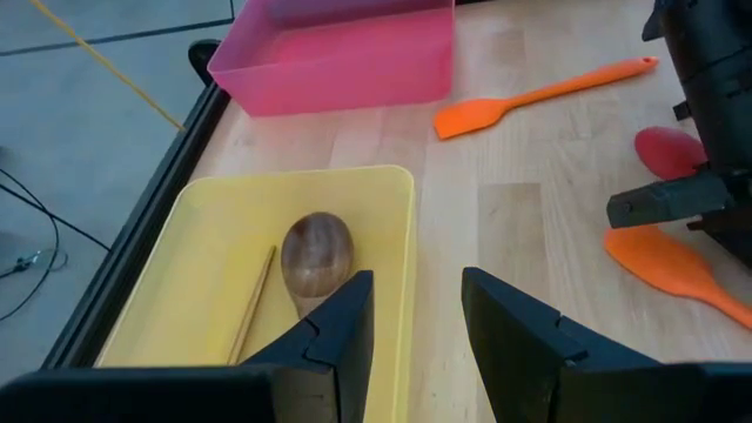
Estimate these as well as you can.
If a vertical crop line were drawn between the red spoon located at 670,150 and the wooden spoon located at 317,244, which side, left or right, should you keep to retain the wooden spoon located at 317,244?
Left

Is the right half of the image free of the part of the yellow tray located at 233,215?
Yes

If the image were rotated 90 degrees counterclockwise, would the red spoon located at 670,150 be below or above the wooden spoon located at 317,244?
Above

